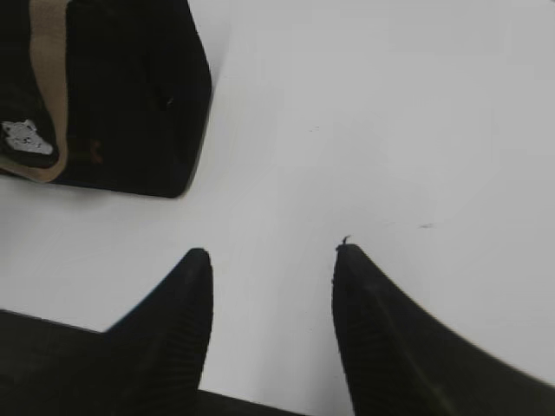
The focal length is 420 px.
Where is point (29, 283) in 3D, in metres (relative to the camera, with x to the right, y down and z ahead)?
(-0.223, 0.082, 0.382)

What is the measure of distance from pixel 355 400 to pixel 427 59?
485 millimetres

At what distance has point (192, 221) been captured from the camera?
41.1cm

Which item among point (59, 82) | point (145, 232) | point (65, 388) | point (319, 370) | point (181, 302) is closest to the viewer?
point (65, 388)

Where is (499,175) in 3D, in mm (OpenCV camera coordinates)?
(226, -17, 439)

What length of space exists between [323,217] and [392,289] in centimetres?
32.1

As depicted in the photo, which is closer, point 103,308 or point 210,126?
point 103,308

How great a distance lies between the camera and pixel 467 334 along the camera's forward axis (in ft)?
1.206

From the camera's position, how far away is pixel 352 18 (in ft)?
1.766

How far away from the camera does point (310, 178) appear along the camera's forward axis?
43.4cm

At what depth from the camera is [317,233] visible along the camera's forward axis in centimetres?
40.7

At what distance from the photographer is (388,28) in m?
0.533

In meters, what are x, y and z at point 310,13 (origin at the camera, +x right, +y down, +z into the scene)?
(0.040, -0.227, 0.542)

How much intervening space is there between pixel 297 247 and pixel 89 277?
190 mm

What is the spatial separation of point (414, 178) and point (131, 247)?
0.937 ft

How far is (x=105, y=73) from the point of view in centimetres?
30.4

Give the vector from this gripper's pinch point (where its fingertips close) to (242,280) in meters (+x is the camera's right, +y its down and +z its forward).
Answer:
(-0.032, 0.055, 0.265)

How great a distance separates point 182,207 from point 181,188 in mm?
19

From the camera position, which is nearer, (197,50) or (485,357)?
(485,357)

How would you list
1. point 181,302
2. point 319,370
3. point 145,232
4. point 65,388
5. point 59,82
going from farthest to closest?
point 145,232
point 319,370
point 59,82
point 181,302
point 65,388

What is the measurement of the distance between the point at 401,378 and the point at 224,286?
1.077 ft

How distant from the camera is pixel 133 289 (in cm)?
38.1

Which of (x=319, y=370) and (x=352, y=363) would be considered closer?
(x=352, y=363)

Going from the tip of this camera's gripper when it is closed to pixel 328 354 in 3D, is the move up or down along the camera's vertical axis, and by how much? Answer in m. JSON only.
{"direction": "down", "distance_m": 0.111}

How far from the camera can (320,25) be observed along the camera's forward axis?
1.745ft

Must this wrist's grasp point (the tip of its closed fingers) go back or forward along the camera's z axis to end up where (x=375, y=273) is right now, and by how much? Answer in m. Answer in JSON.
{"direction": "back", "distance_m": 0.021}

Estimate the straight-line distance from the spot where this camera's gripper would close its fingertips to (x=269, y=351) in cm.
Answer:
26.2
